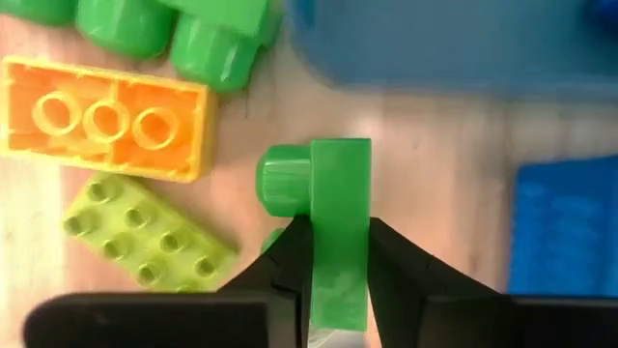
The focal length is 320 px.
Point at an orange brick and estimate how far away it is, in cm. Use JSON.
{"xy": [104, 119], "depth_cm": 10.2}
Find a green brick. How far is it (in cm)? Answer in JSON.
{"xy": [338, 217], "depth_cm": 9.8}
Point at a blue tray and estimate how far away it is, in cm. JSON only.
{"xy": [463, 40], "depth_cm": 12.0}
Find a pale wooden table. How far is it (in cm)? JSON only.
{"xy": [262, 116], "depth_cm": 12.3}
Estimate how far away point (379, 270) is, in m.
0.08
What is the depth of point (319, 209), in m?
0.10
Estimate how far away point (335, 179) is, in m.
0.10
